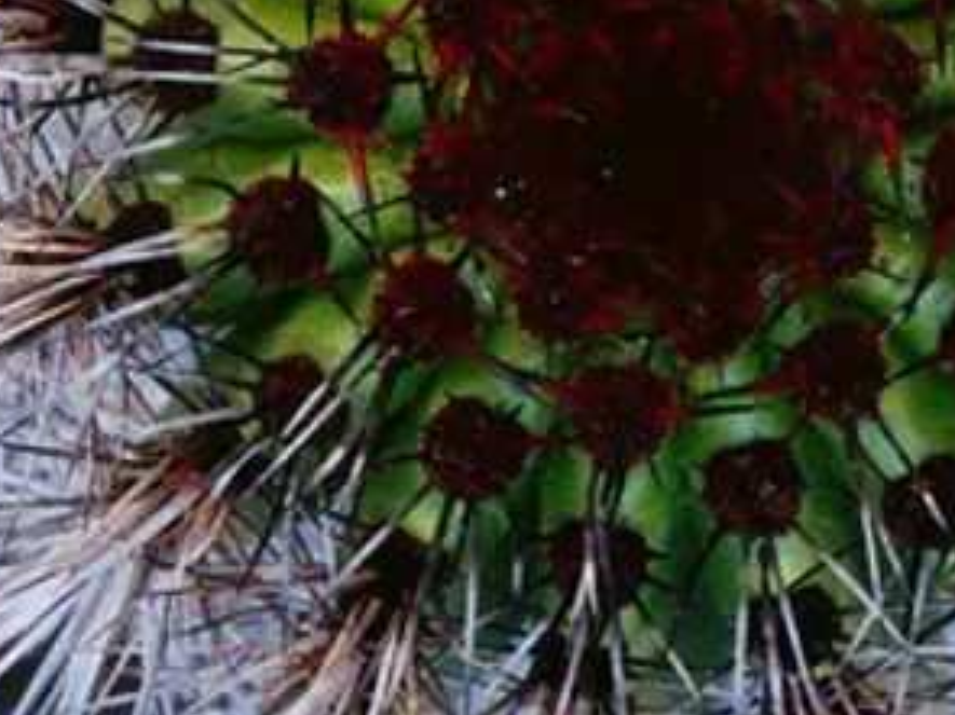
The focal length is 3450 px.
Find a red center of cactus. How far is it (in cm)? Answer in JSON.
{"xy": [665, 127], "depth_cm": 30.7}
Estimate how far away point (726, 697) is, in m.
0.328
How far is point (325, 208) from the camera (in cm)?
31.5
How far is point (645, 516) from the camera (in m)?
0.317
